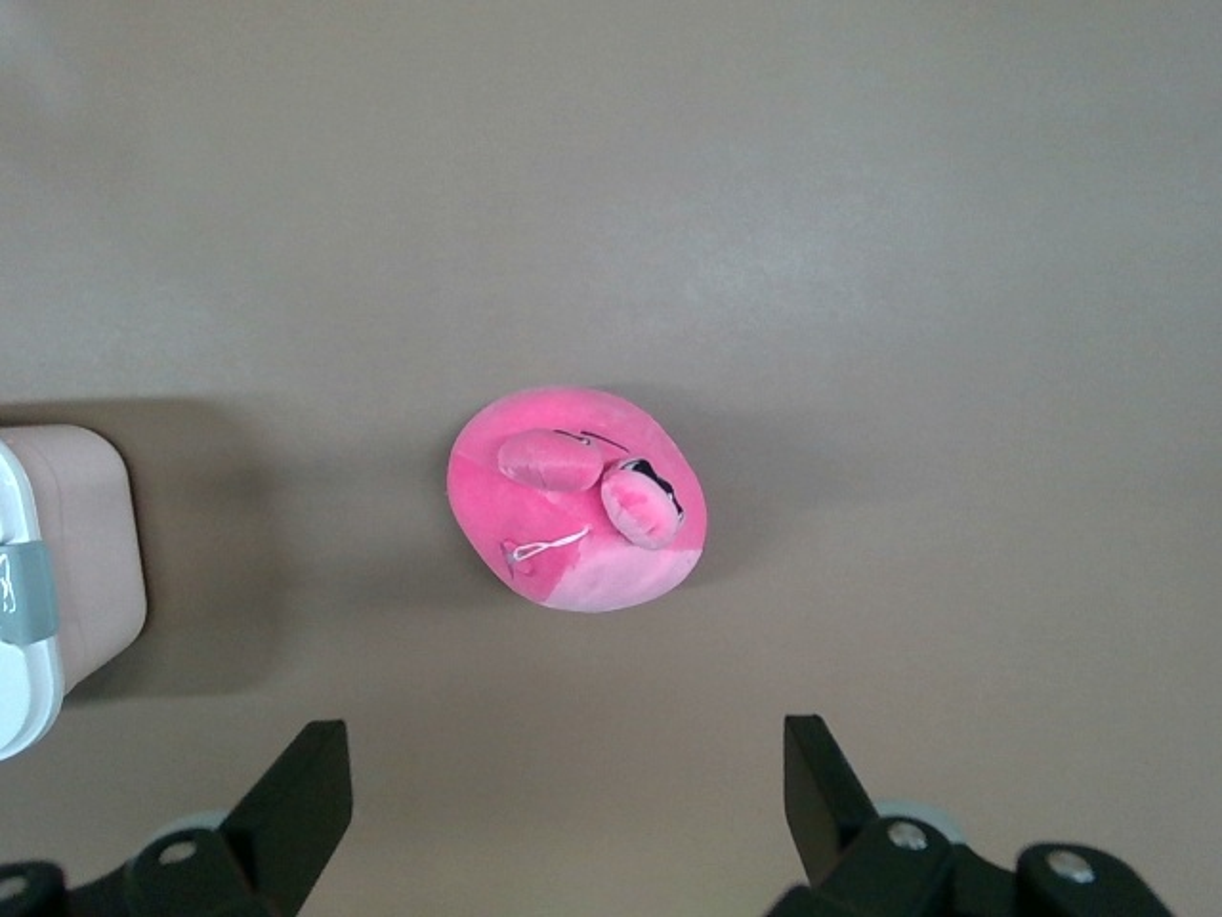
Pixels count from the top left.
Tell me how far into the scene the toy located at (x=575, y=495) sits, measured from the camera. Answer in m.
About 0.437 metres
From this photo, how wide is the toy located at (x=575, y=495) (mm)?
About 153 millimetres
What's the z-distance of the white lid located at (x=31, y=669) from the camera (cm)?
About 42.8 centimetres
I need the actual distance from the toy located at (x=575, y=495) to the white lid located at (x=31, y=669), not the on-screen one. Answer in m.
About 0.334 metres
